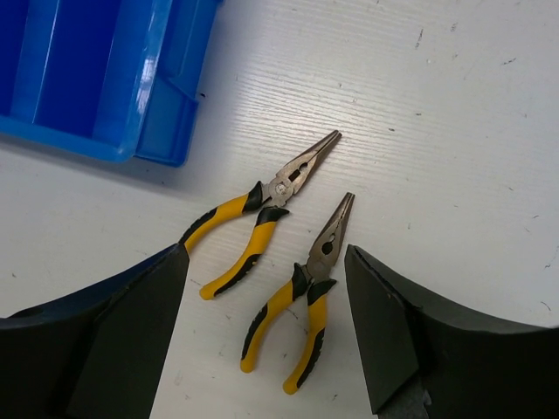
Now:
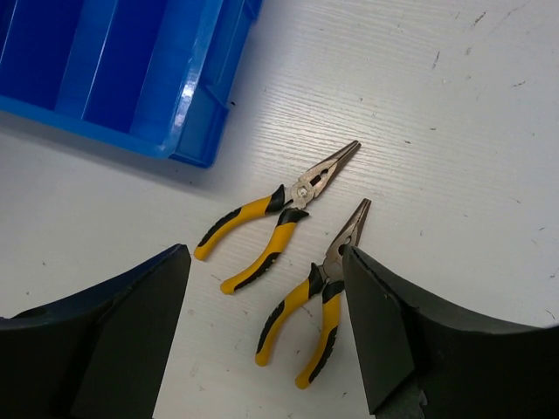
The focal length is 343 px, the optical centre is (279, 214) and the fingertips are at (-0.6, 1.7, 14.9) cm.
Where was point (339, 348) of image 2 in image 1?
[327, 351]
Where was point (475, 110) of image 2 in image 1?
[463, 92]
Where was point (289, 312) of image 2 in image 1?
[273, 315]
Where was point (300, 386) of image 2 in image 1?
[288, 391]
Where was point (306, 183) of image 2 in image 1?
[284, 179]
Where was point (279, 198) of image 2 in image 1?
[256, 196]
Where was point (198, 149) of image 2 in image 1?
[167, 147]
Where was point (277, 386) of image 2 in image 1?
[264, 392]
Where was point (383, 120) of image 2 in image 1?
[365, 107]
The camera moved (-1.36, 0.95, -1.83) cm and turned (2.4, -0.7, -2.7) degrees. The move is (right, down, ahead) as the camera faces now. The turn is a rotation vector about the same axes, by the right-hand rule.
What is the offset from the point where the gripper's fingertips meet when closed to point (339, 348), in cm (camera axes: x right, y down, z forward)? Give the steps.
Same point in image 1: (327, 351)
Lens distortion: small
Without the rotation = (327, 351) rotated by (-2.4, 0.7, 2.7) degrees = (325, 370)
Disparity in y = 370 − 348 = 22 px
Pixels from centre = 370 − 214 = 156 px
Depth = (focal length × move down − pixels from centre × move ahead) ÷ disparity = (343 × 0.95 − 156 × (-1.83)) ÷ 22 = (325.85 − (-285.48)) ÷ 22 = 611.33 ÷ 22 = 27.8 cm
Right of the camera = (x − centre x) × depth ÷ focal length = (339 − 279) × 27.8 ÷ 343 = 4.9 cm
Down from the camera = (y − centre y) × depth ÷ focal length = (348 − 214) × 27.8 ÷ 343 = 10.9 cm
From the fingertips = (right, down, depth) − fingertips = (4.9, 10.9, 27.8) − (-0.6, 1.7, 14.9) = (5.5, 9.2, 12.9) cm
Would closing now pinch that exact spot? no
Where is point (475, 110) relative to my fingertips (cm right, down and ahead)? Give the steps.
Same point in image 1: (463, 92)
Lens distortion: small
Without the rotation = (463, 92) rotated by (-2.4, 0.7, 2.7) degrees = (471, 116)
Disparity in y = 116 − 110 = 6 px, too small to triangulate
Depth by eye ≈ 26.6 cm
Right of the camera ≈ 15.4 cm
Down from the camera ≈ -8.2 cm
From the fingertips = (right, down, depth) − fingertips = (15.4, -8.2, 26.6) − (-0.6, 1.7, 14.9) = (16.0, -9.9, 11.7) cm
Would closing now pinch that exact spot? no
